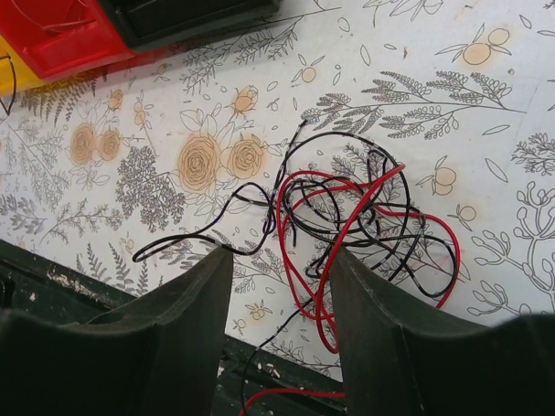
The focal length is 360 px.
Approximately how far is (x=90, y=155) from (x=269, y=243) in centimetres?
20.3

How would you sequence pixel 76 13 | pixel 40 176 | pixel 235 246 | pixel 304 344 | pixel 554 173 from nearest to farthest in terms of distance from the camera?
pixel 554 173 → pixel 304 344 → pixel 235 246 → pixel 76 13 → pixel 40 176

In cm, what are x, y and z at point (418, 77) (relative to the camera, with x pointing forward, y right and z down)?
(18.1, 7.2, -6.7)

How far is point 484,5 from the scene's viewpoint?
16.7 centimetres

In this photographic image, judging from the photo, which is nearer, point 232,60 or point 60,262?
point 232,60

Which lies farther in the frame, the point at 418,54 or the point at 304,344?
the point at 304,344

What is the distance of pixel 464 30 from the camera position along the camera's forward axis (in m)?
0.171

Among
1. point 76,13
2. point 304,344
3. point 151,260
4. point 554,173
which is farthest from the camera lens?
point 76,13

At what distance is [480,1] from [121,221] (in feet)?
0.918

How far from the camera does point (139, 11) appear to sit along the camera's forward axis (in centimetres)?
23.1

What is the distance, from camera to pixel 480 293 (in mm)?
160

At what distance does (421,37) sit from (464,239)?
10.4 centimetres

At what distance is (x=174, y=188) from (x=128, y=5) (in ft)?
0.412

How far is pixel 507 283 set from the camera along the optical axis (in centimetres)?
15.5

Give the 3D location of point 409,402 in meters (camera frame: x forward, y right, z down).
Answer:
(0.060, 0.022, 0.033)

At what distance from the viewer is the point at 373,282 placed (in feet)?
0.324

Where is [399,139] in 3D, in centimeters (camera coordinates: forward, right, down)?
(18.4, 6.3, -3.5)

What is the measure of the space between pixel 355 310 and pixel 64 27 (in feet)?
0.996

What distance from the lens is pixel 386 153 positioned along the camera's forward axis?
186mm

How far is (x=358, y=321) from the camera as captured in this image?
9.0cm

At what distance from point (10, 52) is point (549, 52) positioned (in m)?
0.382

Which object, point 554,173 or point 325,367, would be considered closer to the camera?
point 554,173

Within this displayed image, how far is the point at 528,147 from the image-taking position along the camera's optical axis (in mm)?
154
